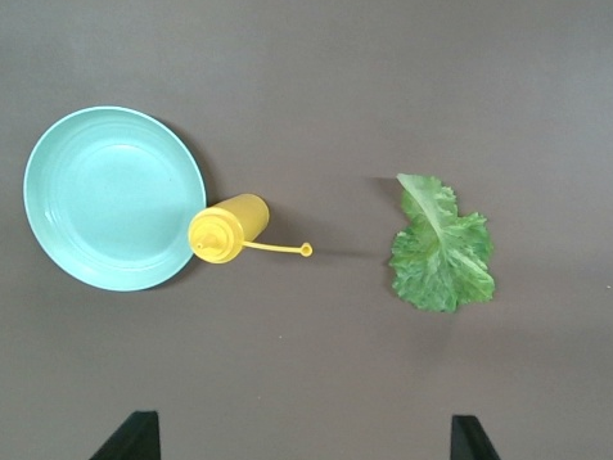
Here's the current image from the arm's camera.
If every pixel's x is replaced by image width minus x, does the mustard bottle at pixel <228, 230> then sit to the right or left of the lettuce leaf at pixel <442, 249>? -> right
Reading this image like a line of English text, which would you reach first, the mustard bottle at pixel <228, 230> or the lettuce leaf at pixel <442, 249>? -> the mustard bottle
